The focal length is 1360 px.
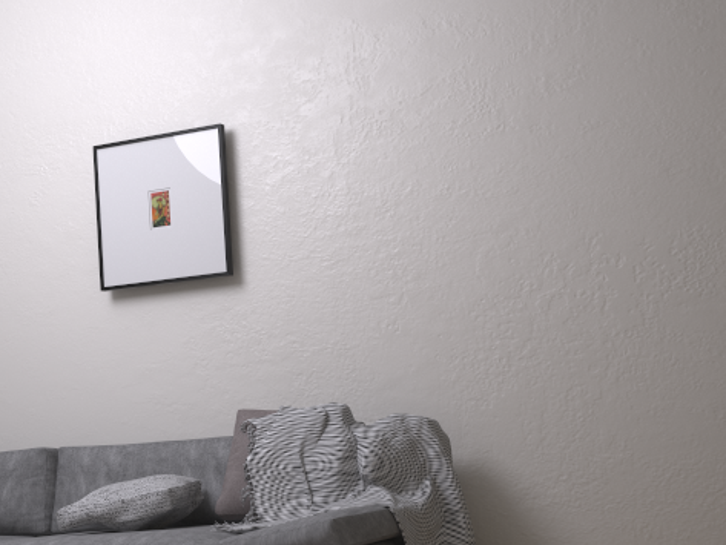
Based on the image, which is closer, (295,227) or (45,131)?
(295,227)

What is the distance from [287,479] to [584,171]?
1.44 m

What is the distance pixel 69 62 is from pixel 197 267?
3.53 ft

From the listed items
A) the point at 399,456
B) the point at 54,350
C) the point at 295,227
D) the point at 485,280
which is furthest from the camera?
the point at 54,350

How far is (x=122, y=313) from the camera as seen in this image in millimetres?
5311

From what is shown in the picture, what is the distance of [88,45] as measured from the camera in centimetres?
548

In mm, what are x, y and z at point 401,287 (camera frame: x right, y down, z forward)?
(135, 56, 4865)

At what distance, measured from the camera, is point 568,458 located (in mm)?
4582

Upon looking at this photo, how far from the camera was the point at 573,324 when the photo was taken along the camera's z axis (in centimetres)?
461

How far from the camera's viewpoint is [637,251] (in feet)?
14.9

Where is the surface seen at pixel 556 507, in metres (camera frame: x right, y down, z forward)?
(0.65, 0.79, 4.58)

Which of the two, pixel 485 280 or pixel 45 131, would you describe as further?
pixel 45 131

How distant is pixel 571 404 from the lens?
4.59 meters

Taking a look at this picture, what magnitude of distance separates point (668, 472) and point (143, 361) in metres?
2.04

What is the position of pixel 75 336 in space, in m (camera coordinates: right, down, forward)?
(-1.15, 0.26, 5.39)

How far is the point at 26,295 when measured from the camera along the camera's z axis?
5.50 metres

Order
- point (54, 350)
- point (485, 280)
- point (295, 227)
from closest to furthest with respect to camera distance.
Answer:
point (485, 280)
point (295, 227)
point (54, 350)

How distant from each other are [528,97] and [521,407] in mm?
1065

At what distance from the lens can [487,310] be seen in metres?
4.74

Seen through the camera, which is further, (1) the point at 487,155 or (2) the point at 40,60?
(2) the point at 40,60

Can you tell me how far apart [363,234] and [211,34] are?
40.1 inches

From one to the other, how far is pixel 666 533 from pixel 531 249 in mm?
1046

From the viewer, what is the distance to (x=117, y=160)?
17.4 feet
